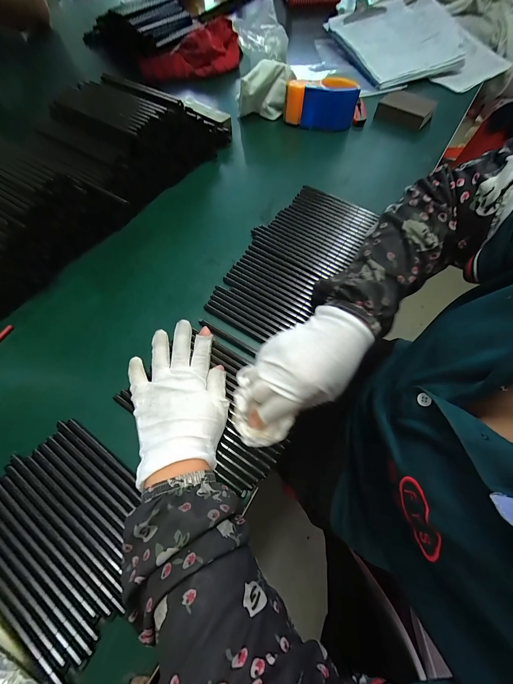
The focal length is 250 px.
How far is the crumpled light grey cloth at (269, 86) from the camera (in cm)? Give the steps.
Edges: (266, 58), (266, 119)
Actual size: about 11.4 cm
Apparent size = 119 - 58 = 61 px
Depth = focal length * actual size / apparent size = 250 * 11.4 / 61 = 46.7 cm
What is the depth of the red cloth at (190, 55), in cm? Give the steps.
Edges: (146, 80), (237, 35)
Actual size: about 23.3 cm
Apparent size = sqrt((237 - 146)^2 + (80 - 35)^2) = 102 px
Depth = focal length * actual size / apparent size = 250 * 23.3 / 102 = 57.1 cm
